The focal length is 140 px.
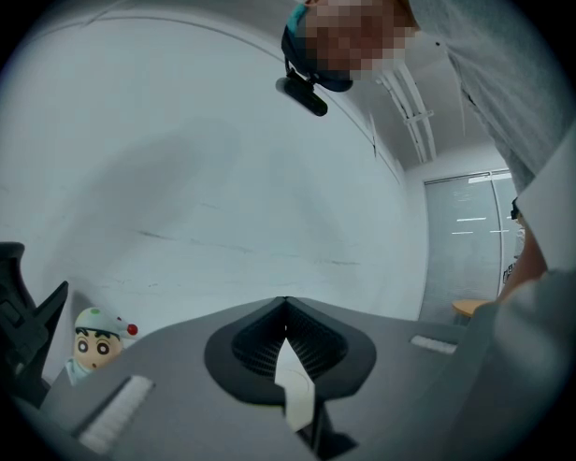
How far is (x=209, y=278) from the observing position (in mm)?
351

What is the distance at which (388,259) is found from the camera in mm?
1124

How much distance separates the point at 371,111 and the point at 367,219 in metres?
1.483

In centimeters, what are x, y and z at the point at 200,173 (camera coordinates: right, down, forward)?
(-24.6, -16.1, 34.2)

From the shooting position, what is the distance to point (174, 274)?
29.7 cm

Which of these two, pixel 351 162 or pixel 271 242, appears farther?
pixel 351 162

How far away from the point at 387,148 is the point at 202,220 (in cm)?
204.7

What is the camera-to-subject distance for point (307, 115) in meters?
0.602

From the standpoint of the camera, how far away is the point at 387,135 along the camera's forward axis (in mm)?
1517

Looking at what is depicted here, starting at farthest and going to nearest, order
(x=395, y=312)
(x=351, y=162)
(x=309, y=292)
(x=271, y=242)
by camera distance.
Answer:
1. (x=395, y=312)
2. (x=351, y=162)
3. (x=309, y=292)
4. (x=271, y=242)

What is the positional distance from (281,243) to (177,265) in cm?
32.8

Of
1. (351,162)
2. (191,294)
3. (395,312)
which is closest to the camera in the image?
(191,294)

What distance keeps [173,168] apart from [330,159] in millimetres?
687

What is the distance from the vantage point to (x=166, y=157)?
28.4 centimetres

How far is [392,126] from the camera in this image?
1.519 m

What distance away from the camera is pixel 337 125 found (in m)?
0.753

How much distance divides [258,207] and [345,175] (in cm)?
57.9

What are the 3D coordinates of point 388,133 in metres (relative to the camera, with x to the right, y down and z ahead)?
(1.468, -1.408, 1.556)

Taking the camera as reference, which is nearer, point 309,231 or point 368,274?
point 309,231

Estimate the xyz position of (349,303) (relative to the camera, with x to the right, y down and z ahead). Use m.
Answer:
(0.359, 0.428, 0.739)

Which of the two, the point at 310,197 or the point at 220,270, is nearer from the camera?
the point at 220,270

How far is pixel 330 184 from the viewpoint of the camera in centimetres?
66.4

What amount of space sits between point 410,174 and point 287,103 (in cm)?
217.1
